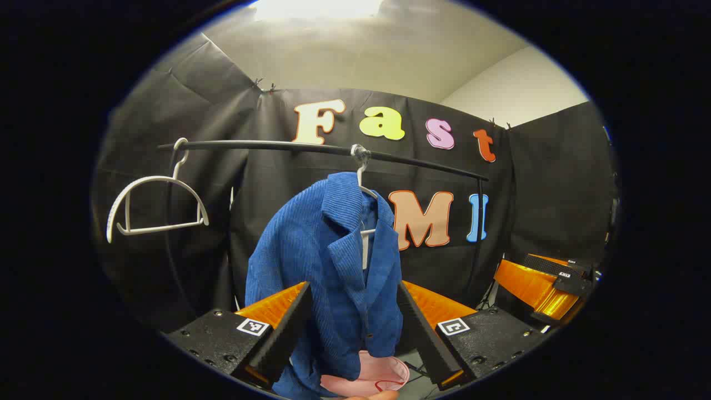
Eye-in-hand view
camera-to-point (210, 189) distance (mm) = 522
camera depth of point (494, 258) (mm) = 805
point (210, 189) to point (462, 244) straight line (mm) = 1195
